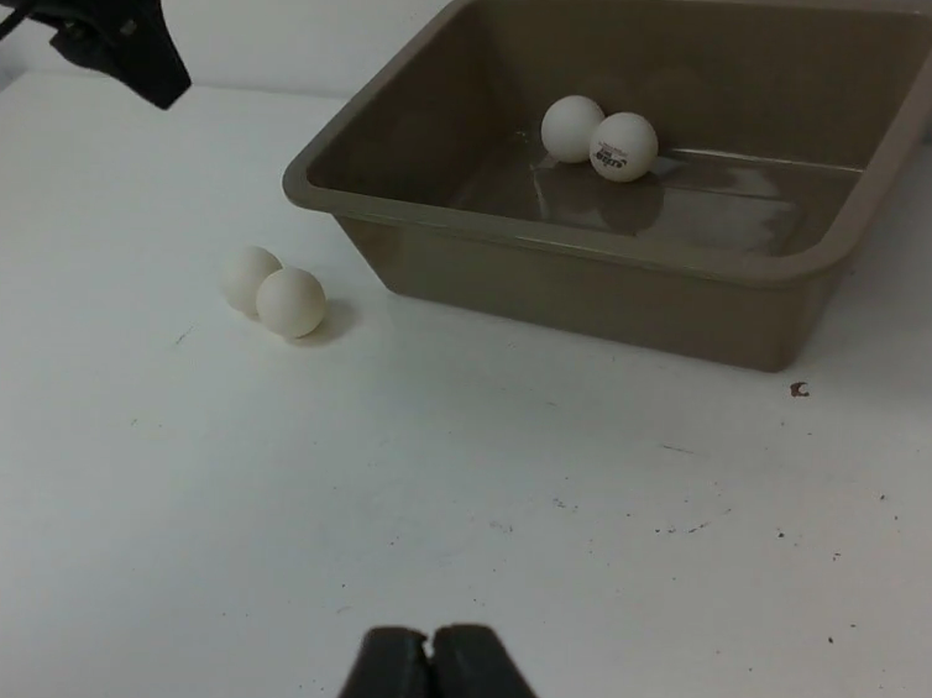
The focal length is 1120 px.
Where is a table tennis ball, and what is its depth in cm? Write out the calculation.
Position in the image: (572, 117)
Opposite edges: (557, 158), (582, 96)
Span in pixels = sqrt((582 - 557)^2 + (158 - 96)^2) = 67 px
True span: about 4.0 cm
Depth = focal length * true span / span in pixels = 1120 * 4.0 / 67 = 66.9 cm
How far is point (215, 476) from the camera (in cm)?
60.0
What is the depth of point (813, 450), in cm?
50.9
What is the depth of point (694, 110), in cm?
67.5
